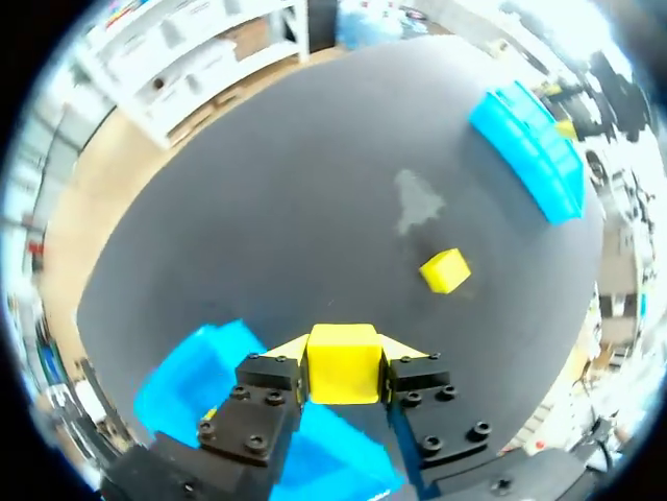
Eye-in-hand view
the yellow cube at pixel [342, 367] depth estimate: 9.0 centimeters.
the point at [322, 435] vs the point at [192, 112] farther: The point at [192, 112].
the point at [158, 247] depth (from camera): 19.0 centimeters.
